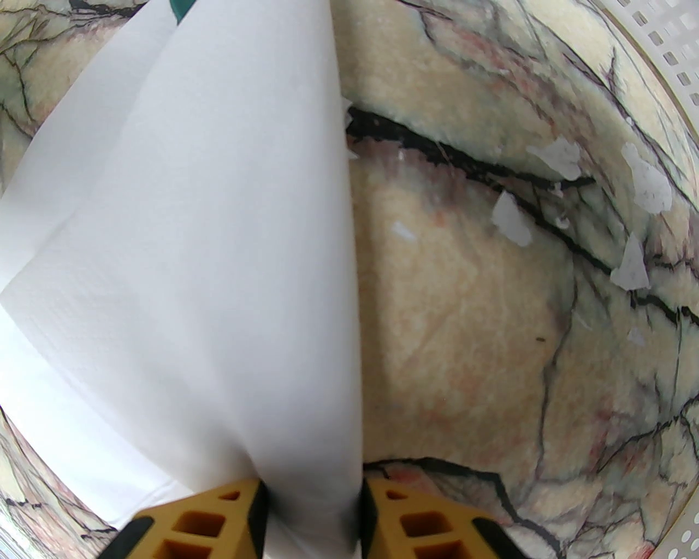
**Give me the range from the camera to the point at (412, 451). Answer in mm.**
91 mm

**Tell me if the point at (456, 353) is nearer to the camera than 50 mm.**
Nope

**Pick the farther one: the point at (471, 94) or the point at (217, 512).**
The point at (471, 94)

**How far away from the viewer does the point at (287, 245) sit in mm?**
74 mm

